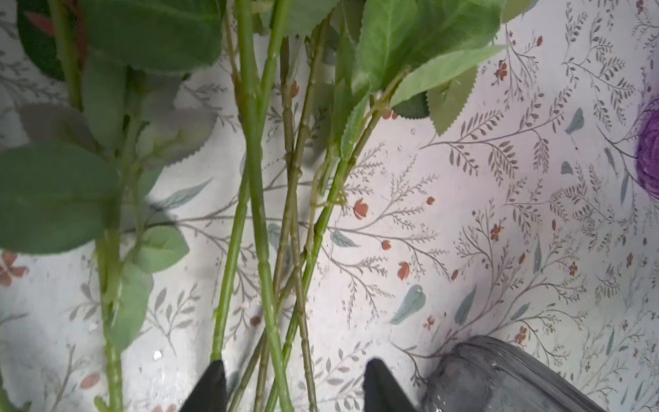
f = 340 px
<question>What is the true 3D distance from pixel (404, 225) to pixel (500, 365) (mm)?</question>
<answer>109</answer>
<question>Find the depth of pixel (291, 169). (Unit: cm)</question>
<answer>16.4</answer>
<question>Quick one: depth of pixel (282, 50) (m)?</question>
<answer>0.158</answer>
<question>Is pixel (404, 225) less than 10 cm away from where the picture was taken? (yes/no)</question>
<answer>No</answer>
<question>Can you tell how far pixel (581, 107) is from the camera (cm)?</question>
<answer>32.4</answer>
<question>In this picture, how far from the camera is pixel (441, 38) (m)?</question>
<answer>0.167</answer>
